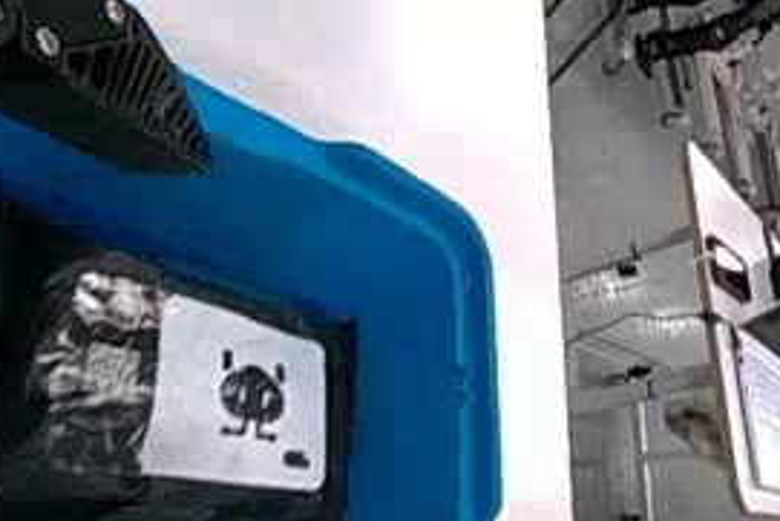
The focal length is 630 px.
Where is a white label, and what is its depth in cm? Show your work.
Pixel: (240, 404)
Opposite edges: (231, 481), (251, 321)
Span in pixels = √((251 − 231)² + (481 − 321)²) = 161 px
True span ≈ 5.4 cm
Depth = focal length × true span ÷ span in pixels = 630 × 5.4 ÷ 161 = 21.1 cm
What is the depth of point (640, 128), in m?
2.960
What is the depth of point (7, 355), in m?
0.163
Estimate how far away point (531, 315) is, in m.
0.422
